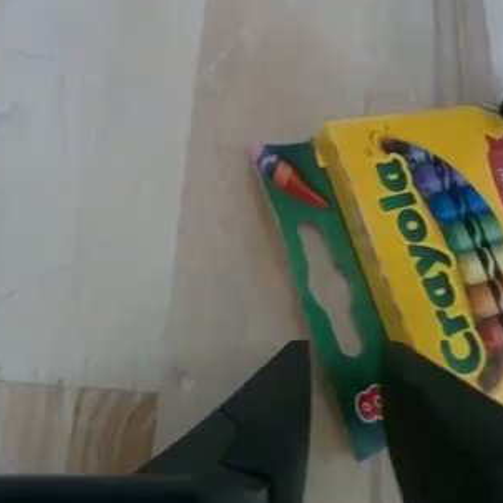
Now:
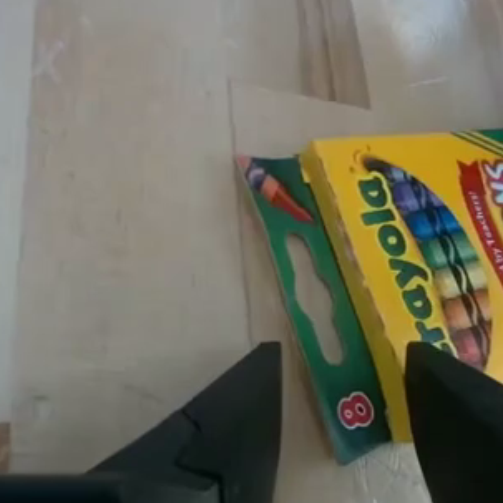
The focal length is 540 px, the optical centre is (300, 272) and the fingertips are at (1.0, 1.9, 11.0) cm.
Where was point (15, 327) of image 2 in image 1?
[168, 306]
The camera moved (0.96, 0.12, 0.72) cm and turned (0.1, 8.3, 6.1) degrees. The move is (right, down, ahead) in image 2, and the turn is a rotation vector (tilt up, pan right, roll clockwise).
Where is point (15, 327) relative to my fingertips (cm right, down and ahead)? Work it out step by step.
In image 1: (168, 306)
Lens distortion: small
Corrected for the turn = (168, 306) rotated by (-0.1, -8.3, -6.1) degrees = (86, 327)
Parallax in x = 86 - 15 = 71 px
Pixels from centre = 86 - 300 = -214 px
Depth = (focal length × move right - pixels from centre × move ahead) / parallax = (540 × 0.96 - (-214) × 0.72) / 71 = (518.4 - (-154.08)) / 71 = 672.48 / 71 = 9.5 cm
Right of the camera = (x - centre x) × depth / focal length = (15 - 300) × 9.5 / 540 = -5.0 cm
Down from the camera = (y - centre y) × depth / focal length = (327 - 272) × 9.5 / 540 = 1.0 cm
Offset = (right, down, depth) - fingertips = (-5.0, 1.0, 9.5) - (1.0, 1.9, 11.0) = (-6.0, -0.9, -1.5) cm
Would the fingertips close on that exact spot? no
